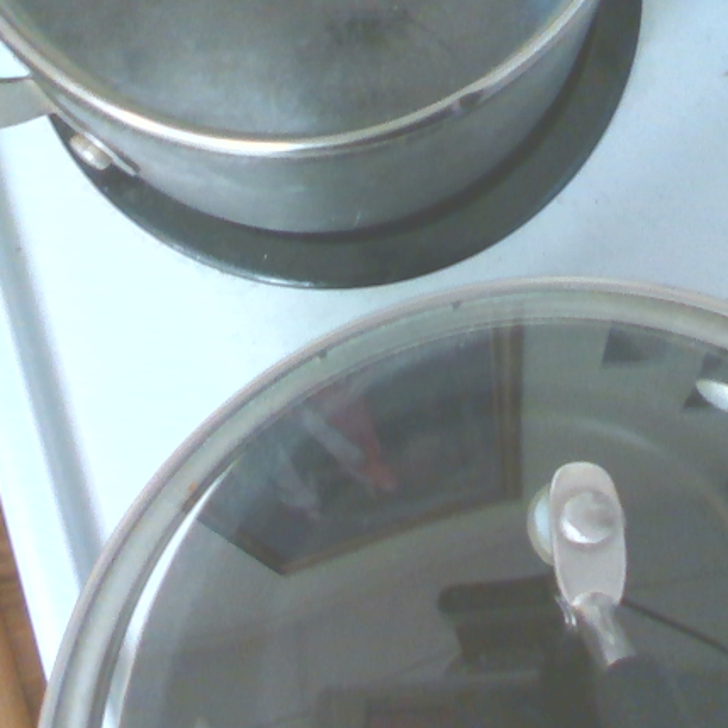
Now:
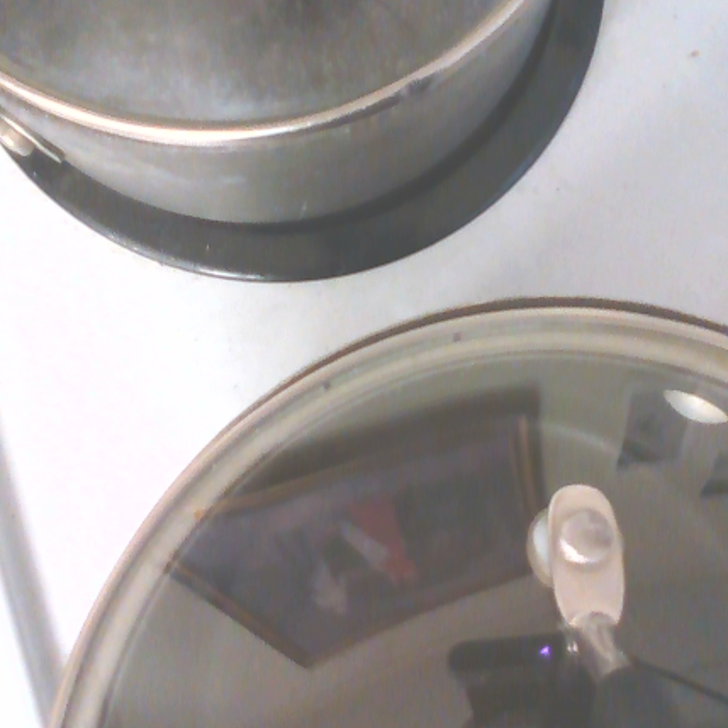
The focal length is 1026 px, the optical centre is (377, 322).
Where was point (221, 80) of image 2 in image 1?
[287, 96]
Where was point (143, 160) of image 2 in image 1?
[214, 170]
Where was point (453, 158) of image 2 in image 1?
[497, 172]
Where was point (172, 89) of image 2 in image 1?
[243, 104]
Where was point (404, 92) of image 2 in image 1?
[456, 105]
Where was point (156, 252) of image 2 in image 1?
[217, 260]
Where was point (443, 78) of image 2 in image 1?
[491, 93]
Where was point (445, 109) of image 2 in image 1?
[492, 123]
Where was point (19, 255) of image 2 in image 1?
[90, 263]
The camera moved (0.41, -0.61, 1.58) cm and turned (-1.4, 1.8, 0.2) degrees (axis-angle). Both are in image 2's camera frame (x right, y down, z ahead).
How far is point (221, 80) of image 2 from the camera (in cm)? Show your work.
Match in image 1: (287, 96)
Lens distortion: small
With the camera's turn undone = (287, 96) rotated by (1.4, -1.8, -0.2) degrees = (253, 69)
Disparity in x = 253 - 221 = 32 px
Pixels from centre = 253 - 377 = -124 px
Depth = (focal length * move right - pixels from centre * move ahead) / disparity = (1026 * 0.41 - (-124) * 1.58) / 32 = (420.66 - (-195.92)) / 32 = 616.58 / 32 = 19.3 cm
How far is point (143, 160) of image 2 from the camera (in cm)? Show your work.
Match in image 1: (214, 170)
Lens distortion: small
With the camera's turn undone = (214, 170) rotated by (1.4, -1.8, -0.2) degrees = (179, 144)
Disparity in x = 179 - 143 = 36 px
Pixels from centre = 179 - 377 = -198 px
Depth = (focal length * move right - pixels from centre * move ahead) / disparity = (1026 * 0.41 - (-198) * 1.58) / 36 = (420.66 - (-312.84)) / 36 = 733.5 / 36 = 20.4 cm
